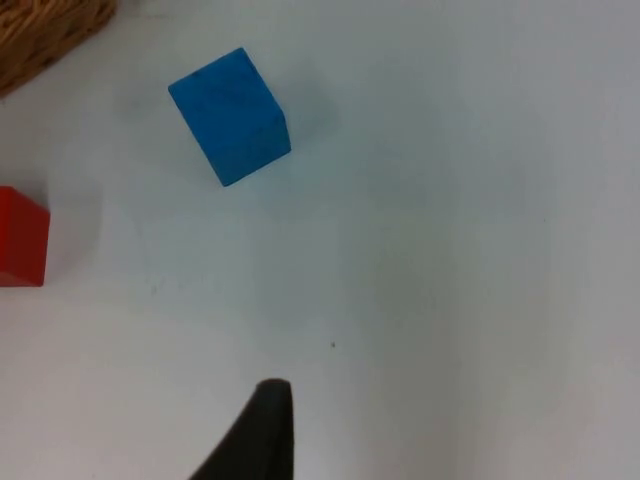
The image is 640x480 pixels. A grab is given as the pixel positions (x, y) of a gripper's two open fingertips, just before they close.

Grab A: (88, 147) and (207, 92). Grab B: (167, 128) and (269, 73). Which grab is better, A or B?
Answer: B

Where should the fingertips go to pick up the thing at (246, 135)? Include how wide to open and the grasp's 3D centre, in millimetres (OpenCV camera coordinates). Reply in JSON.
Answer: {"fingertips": [[181, 154], [285, 98]], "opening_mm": 72, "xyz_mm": [-52, -81, 374]}

